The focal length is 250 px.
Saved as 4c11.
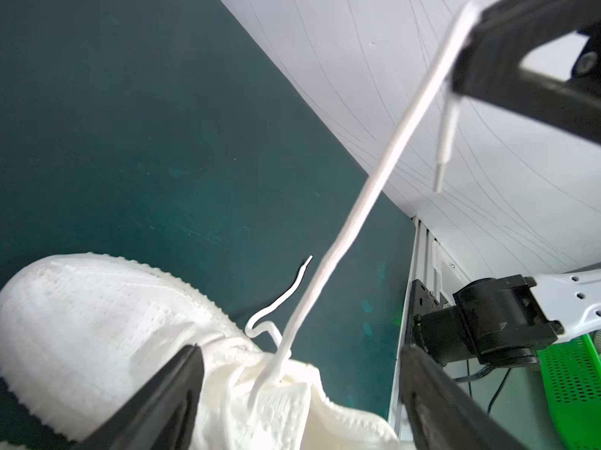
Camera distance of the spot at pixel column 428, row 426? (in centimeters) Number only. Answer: 7.9
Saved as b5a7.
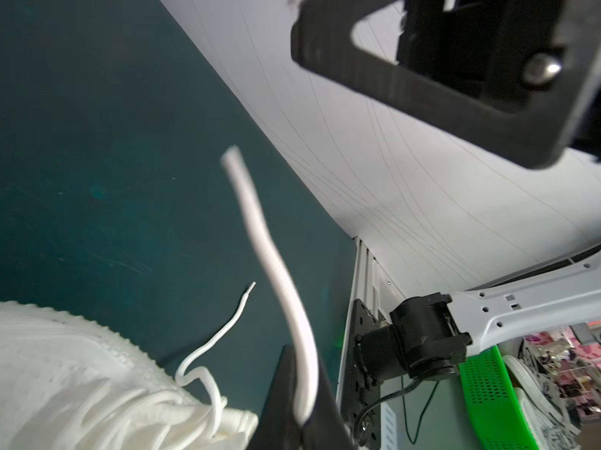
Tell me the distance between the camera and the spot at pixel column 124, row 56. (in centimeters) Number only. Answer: 33.1
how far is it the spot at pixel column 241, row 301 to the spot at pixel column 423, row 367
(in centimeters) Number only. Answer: 23.6
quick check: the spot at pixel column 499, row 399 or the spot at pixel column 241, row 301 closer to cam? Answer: spot at pixel column 241, row 301
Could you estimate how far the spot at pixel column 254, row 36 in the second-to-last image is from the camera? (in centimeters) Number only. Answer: 57.4
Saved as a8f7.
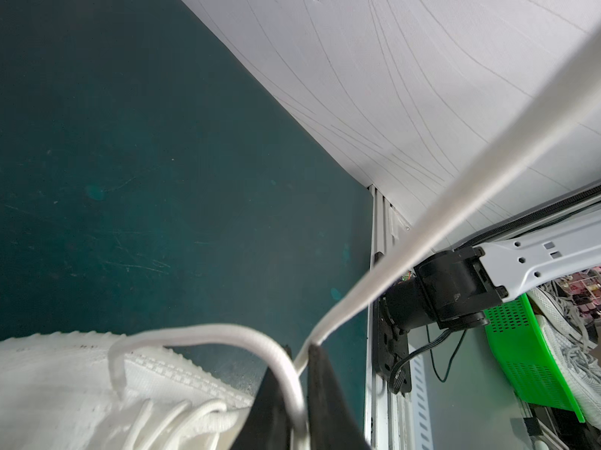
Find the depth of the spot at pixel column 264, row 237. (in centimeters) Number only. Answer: 30.5
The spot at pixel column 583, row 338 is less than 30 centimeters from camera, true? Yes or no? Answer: No.
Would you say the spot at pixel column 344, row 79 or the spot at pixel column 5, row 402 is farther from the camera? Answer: spot at pixel column 344, row 79
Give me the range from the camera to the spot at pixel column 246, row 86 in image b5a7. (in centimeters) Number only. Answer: 57.1
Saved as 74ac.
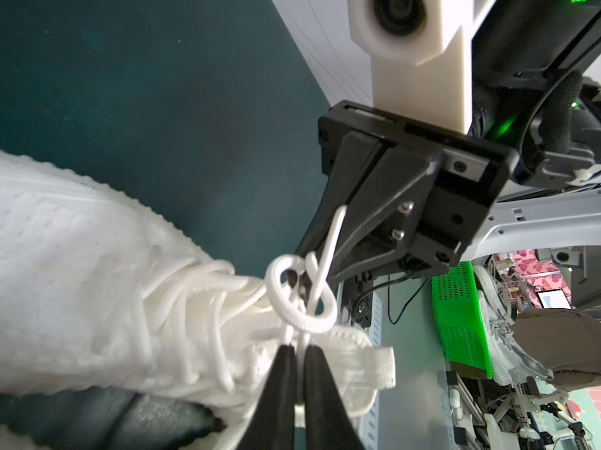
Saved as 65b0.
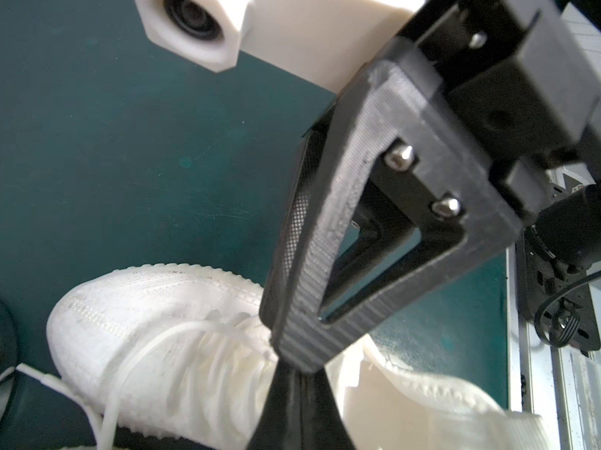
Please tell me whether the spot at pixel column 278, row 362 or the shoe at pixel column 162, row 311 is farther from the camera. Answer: shoe at pixel column 162, row 311
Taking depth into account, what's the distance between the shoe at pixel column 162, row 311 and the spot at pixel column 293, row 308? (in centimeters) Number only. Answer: 11.1
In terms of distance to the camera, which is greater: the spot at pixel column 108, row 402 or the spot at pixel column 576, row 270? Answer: spot at pixel column 576, row 270
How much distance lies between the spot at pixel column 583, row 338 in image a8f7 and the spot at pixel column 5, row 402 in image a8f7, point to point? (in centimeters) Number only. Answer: 90.7
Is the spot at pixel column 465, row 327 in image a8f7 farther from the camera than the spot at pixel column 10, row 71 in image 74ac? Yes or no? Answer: Yes.
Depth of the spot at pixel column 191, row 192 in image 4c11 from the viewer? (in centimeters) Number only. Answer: 25.7
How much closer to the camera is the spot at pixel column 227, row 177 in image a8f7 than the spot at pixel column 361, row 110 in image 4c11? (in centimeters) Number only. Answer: 25.6
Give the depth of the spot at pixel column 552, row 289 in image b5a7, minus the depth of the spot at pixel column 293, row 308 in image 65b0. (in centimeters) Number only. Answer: 22.3
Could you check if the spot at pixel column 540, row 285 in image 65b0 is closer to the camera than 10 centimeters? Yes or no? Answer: No.
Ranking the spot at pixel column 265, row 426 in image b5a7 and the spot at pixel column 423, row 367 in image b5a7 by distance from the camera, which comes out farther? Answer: spot at pixel column 423, row 367 in image b5a7
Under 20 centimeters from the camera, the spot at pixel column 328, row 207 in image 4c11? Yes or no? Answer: No.
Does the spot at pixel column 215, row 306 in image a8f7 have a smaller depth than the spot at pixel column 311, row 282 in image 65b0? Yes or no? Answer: No.
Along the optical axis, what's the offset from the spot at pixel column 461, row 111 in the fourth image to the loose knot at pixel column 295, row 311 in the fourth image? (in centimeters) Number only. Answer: -2.3
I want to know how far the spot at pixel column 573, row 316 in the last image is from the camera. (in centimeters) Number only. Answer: 22.4
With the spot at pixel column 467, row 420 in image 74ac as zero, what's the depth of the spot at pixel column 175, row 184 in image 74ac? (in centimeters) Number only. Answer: -43.7
